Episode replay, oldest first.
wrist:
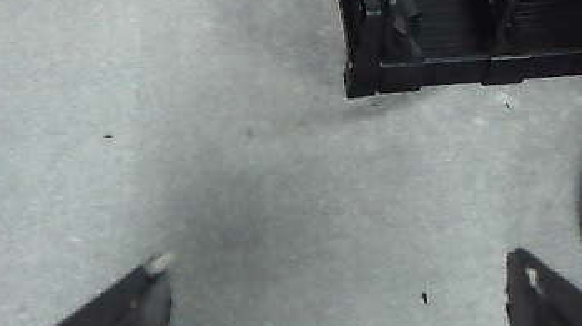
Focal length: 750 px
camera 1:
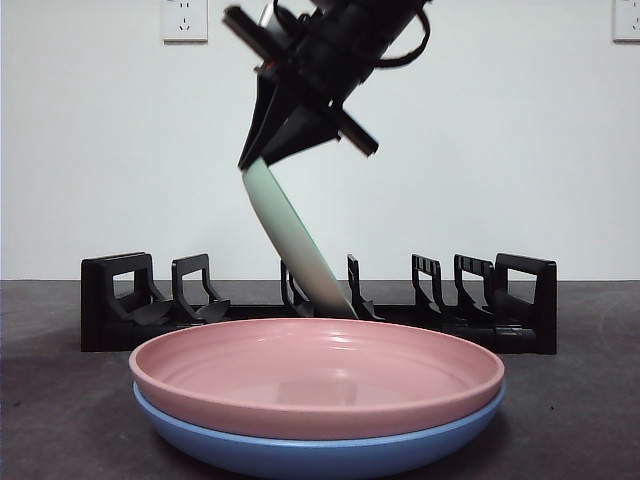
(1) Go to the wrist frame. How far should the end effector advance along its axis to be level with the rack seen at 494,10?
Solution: Approximately 276 millimeters
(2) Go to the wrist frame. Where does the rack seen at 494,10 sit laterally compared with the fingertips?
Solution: Right 78 millimeters
